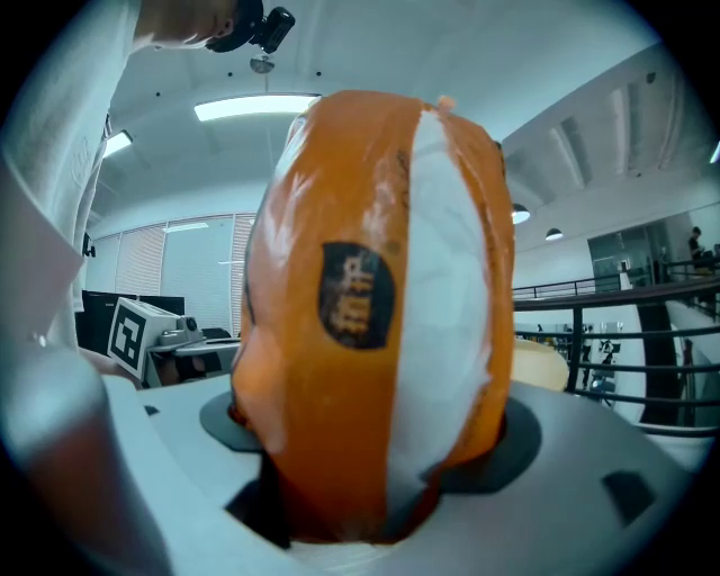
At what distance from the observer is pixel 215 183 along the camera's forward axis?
1.76m

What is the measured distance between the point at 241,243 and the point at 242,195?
689 millimetres

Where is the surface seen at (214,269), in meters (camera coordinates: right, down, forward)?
(-1.759, -0.200, 1.688)

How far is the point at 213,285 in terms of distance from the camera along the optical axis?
1.68 meters

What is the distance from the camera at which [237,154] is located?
5.948 ft

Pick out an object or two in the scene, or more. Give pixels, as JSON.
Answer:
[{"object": "packet", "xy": [377, 303]}]

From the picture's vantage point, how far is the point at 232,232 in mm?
1746

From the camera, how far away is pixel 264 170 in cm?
185.7

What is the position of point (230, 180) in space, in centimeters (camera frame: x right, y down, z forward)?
(-179.5, -146.5, 179.3)

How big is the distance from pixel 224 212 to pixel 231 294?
1.08 meters

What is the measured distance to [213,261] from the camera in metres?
1.69

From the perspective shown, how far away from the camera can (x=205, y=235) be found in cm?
168.7

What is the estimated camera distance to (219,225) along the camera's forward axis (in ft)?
5.66
